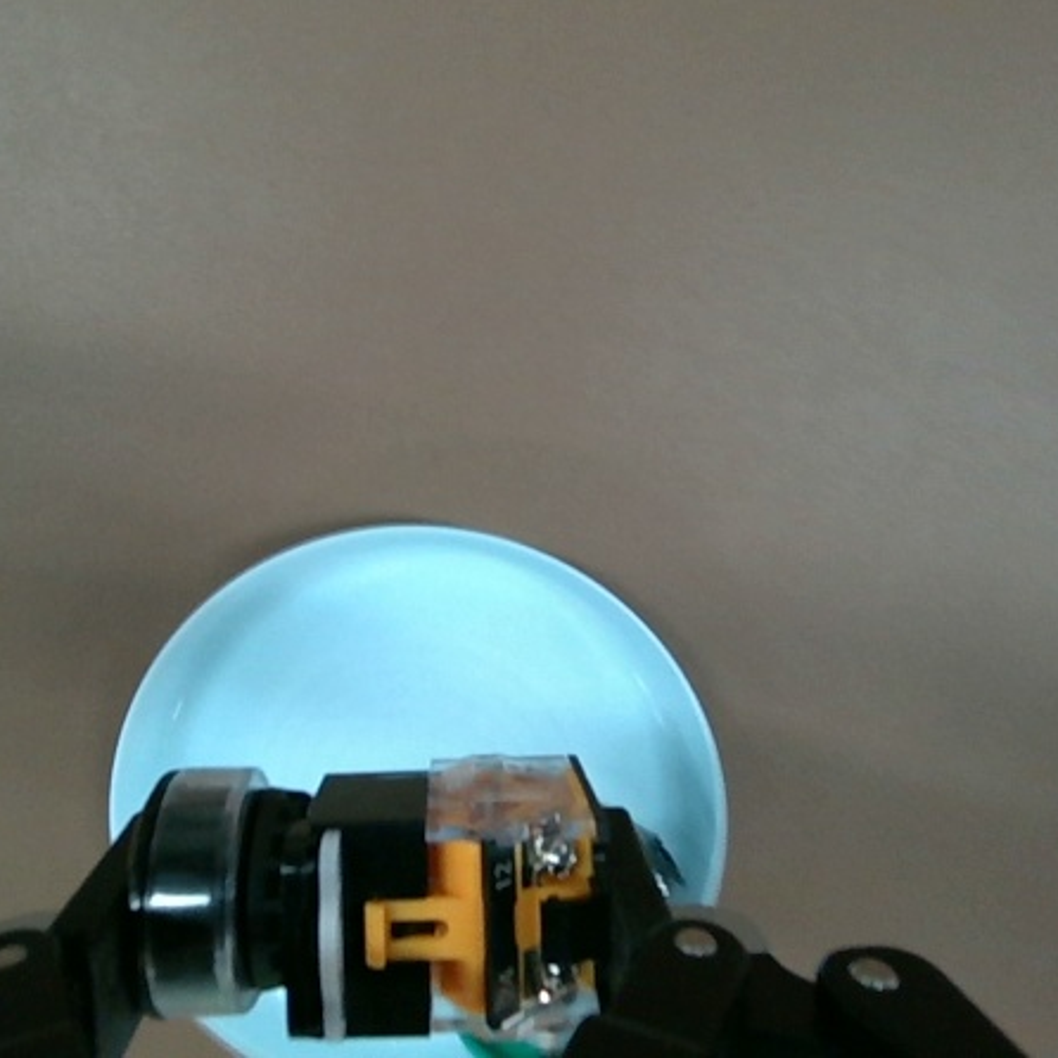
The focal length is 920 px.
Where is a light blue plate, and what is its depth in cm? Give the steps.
Location: (394, 644)
Edges: (151, 665), (707, 730)
Size in the image = sqrt((707 - 151)^2 + (730 - 665)^2) = 560 px
True size ≈ 16.5 cm
Depth = focal length * true size / size in the image = 920 * 16.5 / 560 = 27.1 cm
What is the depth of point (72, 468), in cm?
28.0
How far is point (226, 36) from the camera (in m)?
0.264
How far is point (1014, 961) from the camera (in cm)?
29.5
